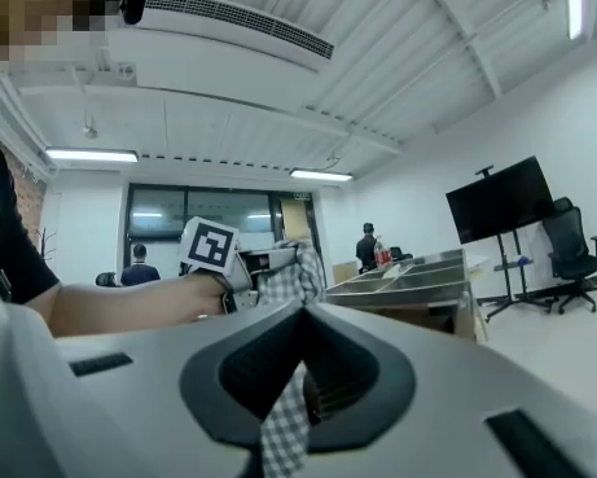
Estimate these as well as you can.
- What distance separates the surface at (193,240) from the surface at (457,237)?
a) 1.60 m
b) 14.91 m
c) 3.37 m
d) 7.09 m
- c)
- camera to the surface at (154,123) distance pls
a) 4.15 m
b) 2.73 m
c) 1.79 m
- c)
- How far would I have to move to get from the surface at (352,22) to the surface at (159,70) in a straight line?
a) 1.59 m
b) 5.62 m
c) 0.85 m
d) 2.99 m
- a)
- Which is closer to the camera if you compare the surface at (352,22) and the surface at (457,237)?
a) the surface at (352,22)
b) the surface at (457,237)
- a)
- How far from the surface at (434,193) is the surface at (351,135)?
a) 2.61 m
b) 1.68 m
- b)
- Of the surface at (351,135) and the surface at (159,70), which is a longer way from the camera?
a) the surface at (351,135)
b) the surface at (159,70)
- a)
- State how much farther from the camera the surface at (434,193) is than the surface at (193,240).
a) 1.46 m
b) 2.44 m
- b)
